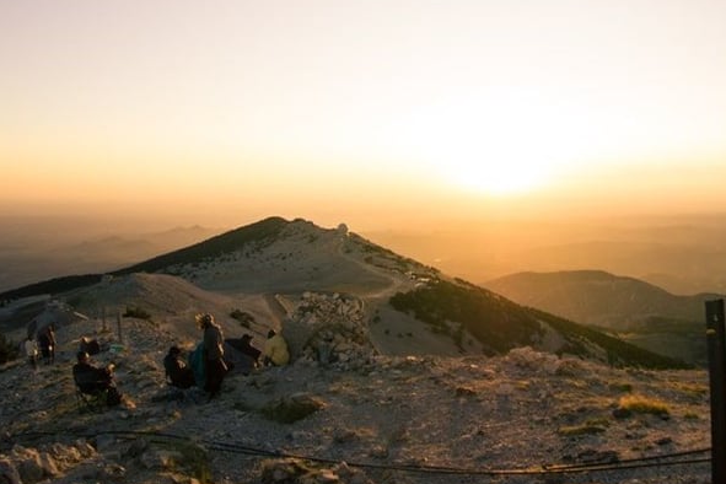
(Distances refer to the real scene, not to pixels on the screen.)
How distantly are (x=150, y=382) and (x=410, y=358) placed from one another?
25.6 feet

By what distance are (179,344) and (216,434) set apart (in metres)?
13.2

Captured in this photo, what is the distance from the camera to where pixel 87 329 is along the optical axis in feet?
95.7

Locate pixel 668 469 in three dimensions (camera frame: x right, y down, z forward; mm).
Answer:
(4685, 3494, 10448)

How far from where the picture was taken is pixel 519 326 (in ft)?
154

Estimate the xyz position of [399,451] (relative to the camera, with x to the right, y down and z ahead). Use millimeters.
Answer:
(721, 4130, 13333)

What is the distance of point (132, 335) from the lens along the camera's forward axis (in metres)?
27.1

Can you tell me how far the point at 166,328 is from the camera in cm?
3086

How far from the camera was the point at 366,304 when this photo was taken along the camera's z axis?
41.0 metres

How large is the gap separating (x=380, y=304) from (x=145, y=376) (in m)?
23.3

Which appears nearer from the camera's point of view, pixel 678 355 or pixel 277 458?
pixel 277 458

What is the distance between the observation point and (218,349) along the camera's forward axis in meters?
17.6

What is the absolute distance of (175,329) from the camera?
31.7 m

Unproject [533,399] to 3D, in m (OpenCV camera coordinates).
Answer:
(3.99, 3.70, 15.83)

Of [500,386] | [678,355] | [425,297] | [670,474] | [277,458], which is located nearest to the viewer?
[670,474]

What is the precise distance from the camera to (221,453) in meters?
13.5

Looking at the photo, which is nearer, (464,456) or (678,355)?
(464,456)

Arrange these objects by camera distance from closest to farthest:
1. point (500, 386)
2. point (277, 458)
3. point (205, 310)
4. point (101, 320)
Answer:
1. point (277, 458)
2. point (500, 386)
3. point (101, 320)
4. point (205, 310)

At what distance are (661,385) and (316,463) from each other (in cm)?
1094

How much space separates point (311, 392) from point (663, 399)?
8743mm

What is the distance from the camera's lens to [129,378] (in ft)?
65.4

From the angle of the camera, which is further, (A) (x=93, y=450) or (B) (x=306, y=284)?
(B) (x=306, y=284)

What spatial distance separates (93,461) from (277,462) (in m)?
3.38
